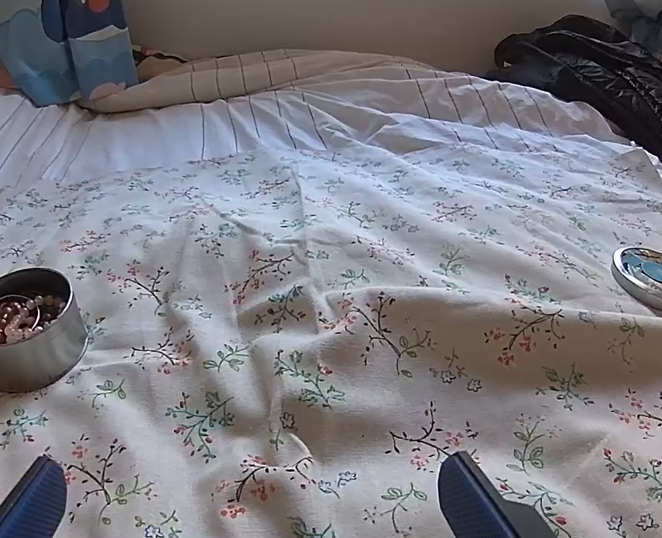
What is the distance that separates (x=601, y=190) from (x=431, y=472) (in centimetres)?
50.2

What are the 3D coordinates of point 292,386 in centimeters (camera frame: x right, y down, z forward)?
(-2.1, 6.6, 25.0)

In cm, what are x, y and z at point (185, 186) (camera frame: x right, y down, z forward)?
(-18.5, -11.1, 57.1)

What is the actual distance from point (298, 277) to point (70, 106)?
842 mm

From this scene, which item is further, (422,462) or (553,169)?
(553,169)

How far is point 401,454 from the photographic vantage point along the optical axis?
0.790 feet

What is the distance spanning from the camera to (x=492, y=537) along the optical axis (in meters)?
0.078

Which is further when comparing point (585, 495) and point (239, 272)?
point (239, 272)

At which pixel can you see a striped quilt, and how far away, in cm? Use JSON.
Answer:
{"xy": [250, 125], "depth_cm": 74.8}

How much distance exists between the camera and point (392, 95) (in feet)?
2.703

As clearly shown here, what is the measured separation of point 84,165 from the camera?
26.86 inches

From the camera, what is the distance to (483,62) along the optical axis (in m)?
1.129

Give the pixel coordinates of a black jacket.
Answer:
(616, 77)

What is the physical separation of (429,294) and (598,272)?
0.202 meters

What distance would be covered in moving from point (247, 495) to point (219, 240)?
0.257m

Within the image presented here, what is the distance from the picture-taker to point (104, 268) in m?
0.393

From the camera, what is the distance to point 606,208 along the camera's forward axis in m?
0.514

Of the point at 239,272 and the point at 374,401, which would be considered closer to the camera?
the point at 374,401

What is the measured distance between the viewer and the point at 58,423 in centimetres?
24.6
